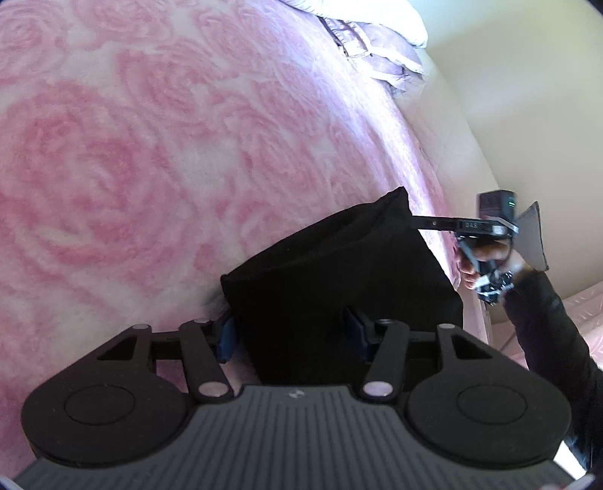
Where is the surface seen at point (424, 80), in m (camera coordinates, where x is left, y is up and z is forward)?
(-0.552, 0.714, 0.990)

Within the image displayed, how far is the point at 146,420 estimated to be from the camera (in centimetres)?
4.5

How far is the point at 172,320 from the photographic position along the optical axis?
12.2 cm

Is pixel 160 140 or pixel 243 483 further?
pixel 160 140

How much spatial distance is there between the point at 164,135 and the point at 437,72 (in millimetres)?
1306

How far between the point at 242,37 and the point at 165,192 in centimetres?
26.9

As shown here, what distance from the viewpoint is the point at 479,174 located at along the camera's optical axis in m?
0.979

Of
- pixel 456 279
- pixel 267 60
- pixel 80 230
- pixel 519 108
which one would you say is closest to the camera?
pixel 80 230

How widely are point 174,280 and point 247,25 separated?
0.374m

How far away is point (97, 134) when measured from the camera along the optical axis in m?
0.116

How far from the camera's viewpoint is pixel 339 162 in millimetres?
342

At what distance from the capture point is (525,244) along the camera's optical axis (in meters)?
0.919

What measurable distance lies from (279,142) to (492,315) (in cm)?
140.6

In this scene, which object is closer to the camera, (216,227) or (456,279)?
(216,227)

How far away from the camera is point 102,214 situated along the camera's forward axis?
11.1 centimetres

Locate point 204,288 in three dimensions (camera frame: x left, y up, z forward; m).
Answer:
(0.049, -0.023, 0.142)

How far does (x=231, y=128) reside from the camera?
20.5cm

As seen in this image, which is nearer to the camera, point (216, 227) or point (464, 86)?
point (216, 227)

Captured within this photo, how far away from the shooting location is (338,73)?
0.561 meters

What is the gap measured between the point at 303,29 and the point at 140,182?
60.7 cm

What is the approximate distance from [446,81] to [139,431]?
1.424m

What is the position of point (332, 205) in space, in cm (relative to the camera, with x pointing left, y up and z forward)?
(-3.5, 4.0, 28.5)

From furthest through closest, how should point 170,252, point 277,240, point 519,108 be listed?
point 519,108, point 277,240, point 170,252
